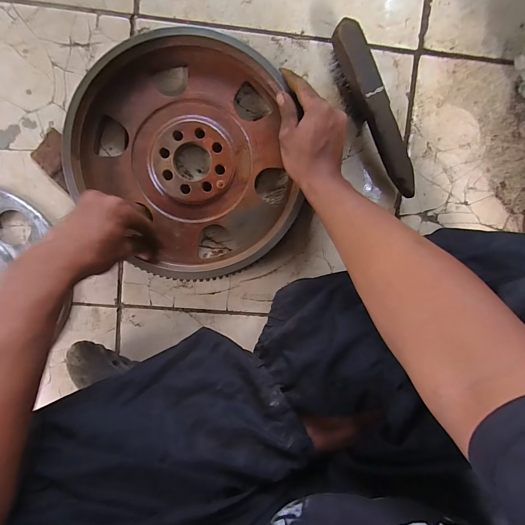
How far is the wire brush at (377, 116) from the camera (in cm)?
42.3
